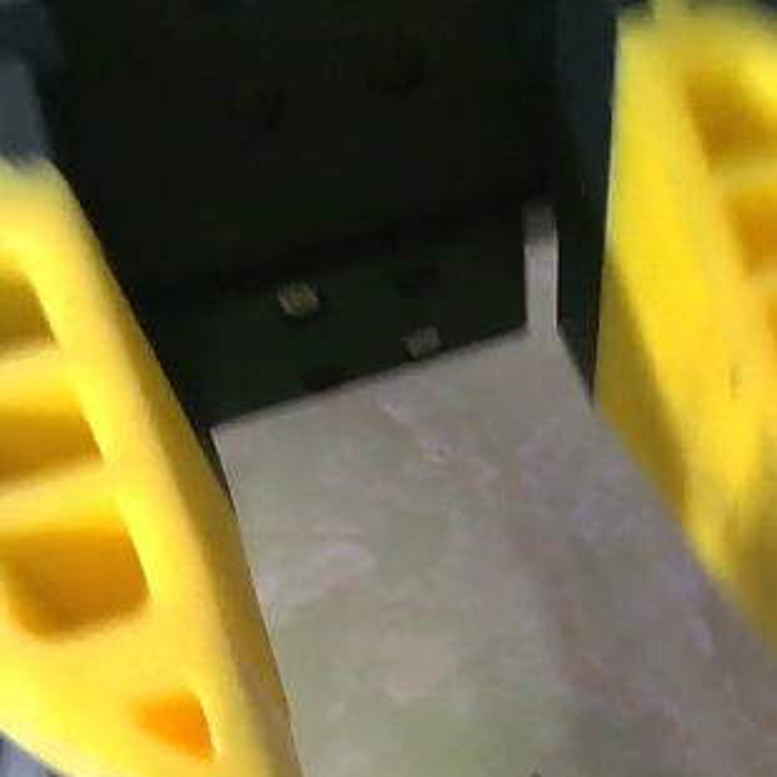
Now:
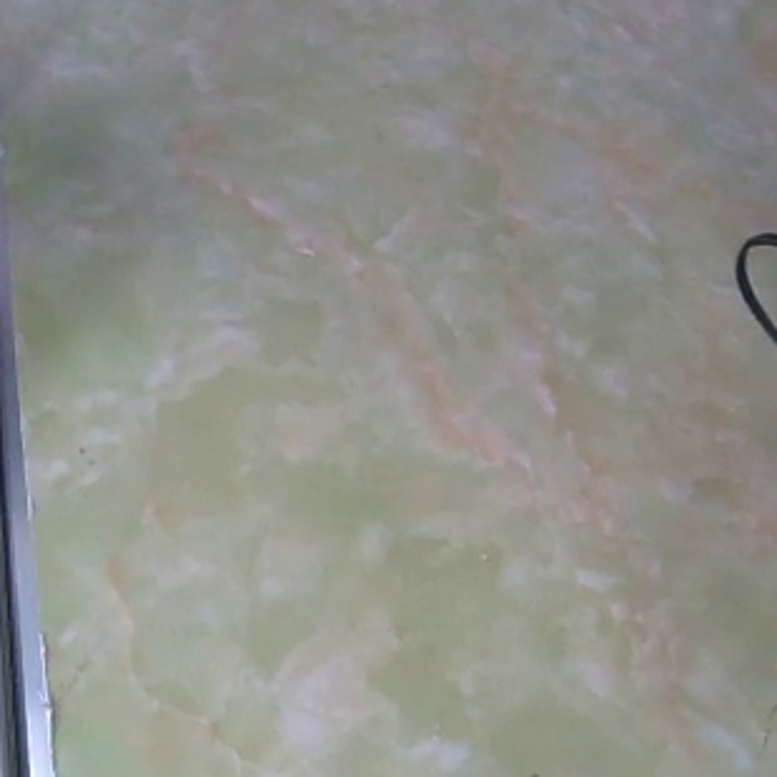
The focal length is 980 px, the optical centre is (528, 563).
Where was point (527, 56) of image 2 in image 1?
hidden
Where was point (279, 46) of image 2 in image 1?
hidden
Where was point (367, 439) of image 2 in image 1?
[485, 678]
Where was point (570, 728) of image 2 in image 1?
out of view
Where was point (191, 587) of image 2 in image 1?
out of view
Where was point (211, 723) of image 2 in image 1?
out of view
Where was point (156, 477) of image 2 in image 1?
hidden
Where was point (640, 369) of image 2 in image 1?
out of view
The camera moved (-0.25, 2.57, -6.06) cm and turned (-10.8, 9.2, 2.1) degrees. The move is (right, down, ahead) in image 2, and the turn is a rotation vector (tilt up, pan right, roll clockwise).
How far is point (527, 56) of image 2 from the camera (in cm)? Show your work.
Match in image 1: hidden, so can't triangulate
Estimated depth ≈ 51.2 cm
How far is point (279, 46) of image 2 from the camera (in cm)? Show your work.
Match in image 1: hidden, so can't triangulate
Estimated depth ≈ 48.2 cm
